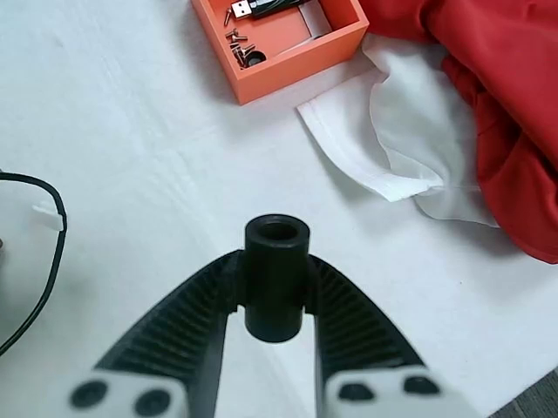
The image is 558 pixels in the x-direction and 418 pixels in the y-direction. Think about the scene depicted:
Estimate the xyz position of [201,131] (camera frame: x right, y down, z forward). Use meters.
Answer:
(-0.066, -0.060, 0.302)

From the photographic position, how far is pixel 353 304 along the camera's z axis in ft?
0.36

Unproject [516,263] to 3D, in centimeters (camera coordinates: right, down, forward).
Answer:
(17.9, 4.2, 30.8)

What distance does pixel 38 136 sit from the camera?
0.29 metres

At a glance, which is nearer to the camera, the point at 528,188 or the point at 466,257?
the point at 528,188

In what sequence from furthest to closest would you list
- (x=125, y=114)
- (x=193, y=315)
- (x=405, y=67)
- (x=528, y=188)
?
1. (x=125, y=114)
2. (x=405, y=67)
3. (x=528, y=188)
4. (x=193, y=315)

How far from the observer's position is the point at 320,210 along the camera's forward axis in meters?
0.30

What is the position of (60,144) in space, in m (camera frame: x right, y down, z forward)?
(-0.170, -0.048, 0.295)

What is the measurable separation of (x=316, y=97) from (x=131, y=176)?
0.507 feet

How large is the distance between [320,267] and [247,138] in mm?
194

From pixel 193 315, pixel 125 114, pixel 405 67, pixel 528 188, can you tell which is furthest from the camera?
pixel 125 114

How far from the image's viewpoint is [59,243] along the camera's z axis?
0.29m

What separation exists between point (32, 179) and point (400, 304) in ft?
0.94

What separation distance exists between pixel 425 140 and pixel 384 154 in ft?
0.13

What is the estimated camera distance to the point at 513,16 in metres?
0.24

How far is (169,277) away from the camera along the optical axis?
29.1 cm

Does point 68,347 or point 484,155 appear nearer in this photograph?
point 484,155

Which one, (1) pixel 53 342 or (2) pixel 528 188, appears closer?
(2) pixel 528 188

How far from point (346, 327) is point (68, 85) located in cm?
29.7

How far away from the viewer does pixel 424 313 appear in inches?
11.81

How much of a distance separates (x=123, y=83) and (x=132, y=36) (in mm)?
38

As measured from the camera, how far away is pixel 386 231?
0.998 ft

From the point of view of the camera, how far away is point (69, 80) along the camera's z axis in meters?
0.30
